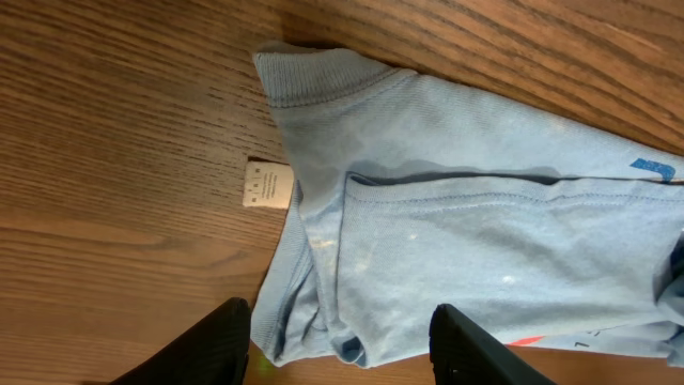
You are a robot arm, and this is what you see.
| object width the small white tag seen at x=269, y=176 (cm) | 2.2 |
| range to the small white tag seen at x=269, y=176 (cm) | 16.5 |
